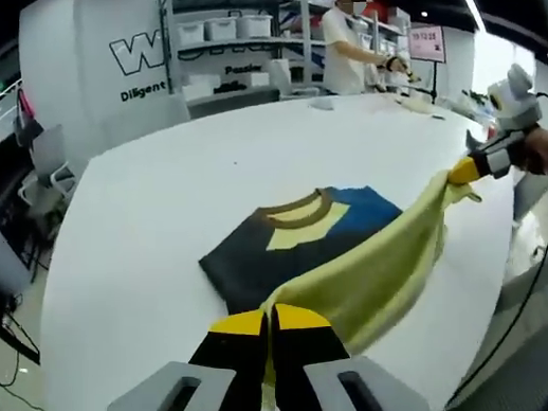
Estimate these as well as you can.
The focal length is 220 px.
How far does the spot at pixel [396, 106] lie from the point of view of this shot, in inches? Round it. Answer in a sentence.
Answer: Measured from the camera, the spot at pixel [396, 106] is 45 inches away.
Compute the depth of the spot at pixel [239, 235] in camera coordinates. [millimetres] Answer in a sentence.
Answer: In this image, the depth of the spot at pixel [239, 235] is roughly 327 millimetres.
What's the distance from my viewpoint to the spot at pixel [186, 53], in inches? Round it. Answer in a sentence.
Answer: The estimated depth of the spot at pixel [186, 53] from the camera is 79 inches.
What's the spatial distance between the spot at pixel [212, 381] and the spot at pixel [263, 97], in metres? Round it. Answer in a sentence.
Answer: The 3D distance between the spot at pixel [212, 381] and the spot at pixel [263, 97] comes to 2.86 metres.
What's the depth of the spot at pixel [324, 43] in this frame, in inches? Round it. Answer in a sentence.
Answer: Relative to the camera, the spot at pixel [324, 43] sits at a depth of 88 inches.
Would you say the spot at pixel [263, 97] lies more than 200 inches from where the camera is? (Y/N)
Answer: N
